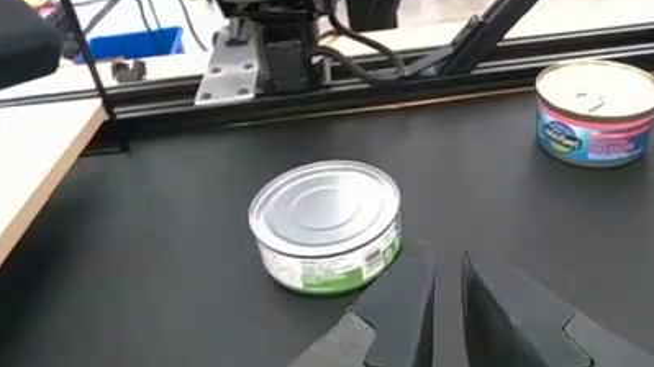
20 centimeters wide hole, the green-label tin at [328, 222] pass or not
Answer:
Yep
I'd like the distance from the camera to the blue-and-pink tin at [600, 110].
Answer:
35.3 centimeters
